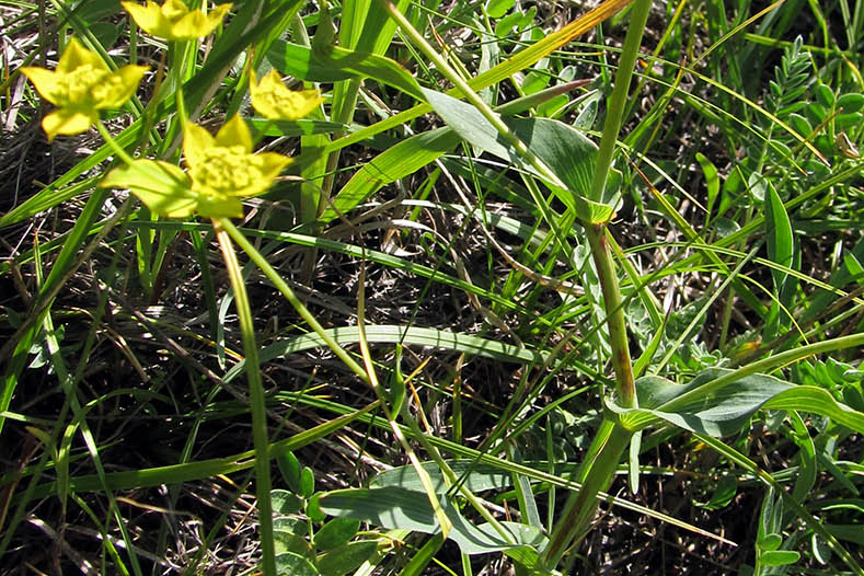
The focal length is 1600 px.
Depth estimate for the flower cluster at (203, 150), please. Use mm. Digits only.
178
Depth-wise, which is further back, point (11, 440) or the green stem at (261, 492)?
point (11, 440)
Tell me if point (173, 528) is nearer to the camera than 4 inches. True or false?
False.
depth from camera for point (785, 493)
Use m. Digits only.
0.243
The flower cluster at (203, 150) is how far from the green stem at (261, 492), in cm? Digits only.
3.9
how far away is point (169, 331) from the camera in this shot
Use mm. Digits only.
246
